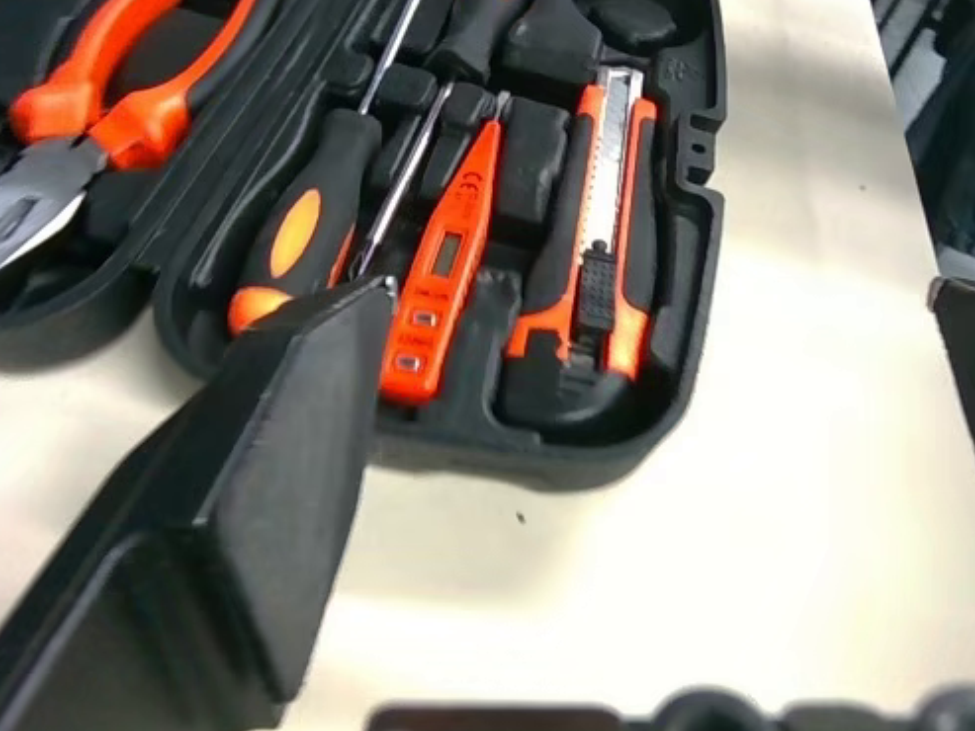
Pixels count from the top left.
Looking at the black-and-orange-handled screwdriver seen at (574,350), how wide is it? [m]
0.033 m wide.

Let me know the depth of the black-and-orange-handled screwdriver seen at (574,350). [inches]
About 8.5 in from the camera.

